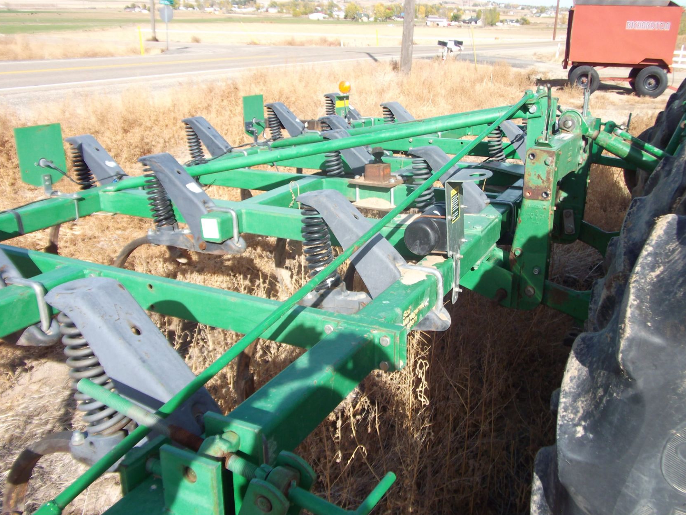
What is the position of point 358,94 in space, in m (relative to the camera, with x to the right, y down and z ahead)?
(0.35, -3.66, 12.79)

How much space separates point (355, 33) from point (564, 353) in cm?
5012

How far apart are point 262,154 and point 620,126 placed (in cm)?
261

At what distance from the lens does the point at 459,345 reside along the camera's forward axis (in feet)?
11.5

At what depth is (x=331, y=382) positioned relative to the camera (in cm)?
140

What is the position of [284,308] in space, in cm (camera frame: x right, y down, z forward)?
(-16, 14, 159)

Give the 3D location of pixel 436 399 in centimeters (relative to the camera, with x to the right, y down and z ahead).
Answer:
(50, 76, 307)

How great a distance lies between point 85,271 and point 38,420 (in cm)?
155

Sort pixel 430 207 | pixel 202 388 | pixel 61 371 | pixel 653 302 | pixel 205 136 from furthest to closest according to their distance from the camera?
pixel 205 136 → pixel 61 371 → pixel 430 207 → pixel 202 388 → pixel 653 302

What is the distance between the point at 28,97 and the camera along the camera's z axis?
12713 millimetres

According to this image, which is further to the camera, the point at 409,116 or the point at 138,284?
the point at 409,116

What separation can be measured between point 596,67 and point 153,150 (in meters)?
18.9

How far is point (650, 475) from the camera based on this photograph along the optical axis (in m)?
1.27

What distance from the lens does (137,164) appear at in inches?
303

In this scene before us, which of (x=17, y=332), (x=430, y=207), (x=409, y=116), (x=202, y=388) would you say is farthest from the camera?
(x=409, y=116)

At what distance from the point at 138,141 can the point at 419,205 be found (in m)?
5.91

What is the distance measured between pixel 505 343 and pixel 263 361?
1.51m

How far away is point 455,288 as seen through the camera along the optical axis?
7.00 ft

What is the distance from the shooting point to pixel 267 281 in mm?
4393

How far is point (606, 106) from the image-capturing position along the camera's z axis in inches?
570

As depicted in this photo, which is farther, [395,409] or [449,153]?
[449,153]

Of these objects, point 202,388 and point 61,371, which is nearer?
point 202,388

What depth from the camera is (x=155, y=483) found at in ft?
4.10
